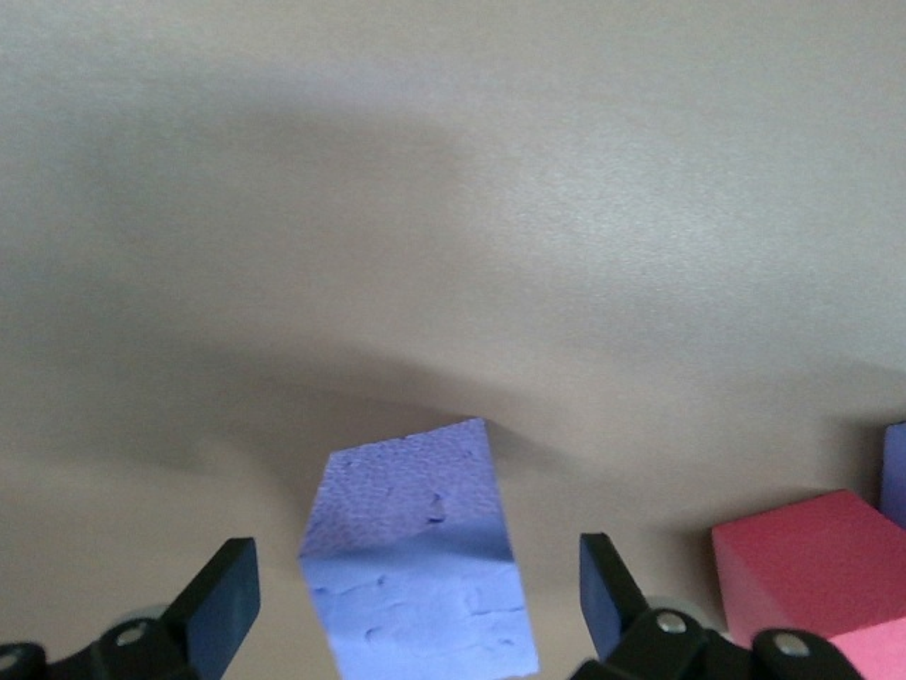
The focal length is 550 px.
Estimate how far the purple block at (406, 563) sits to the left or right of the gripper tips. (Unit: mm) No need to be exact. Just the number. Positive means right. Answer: -3
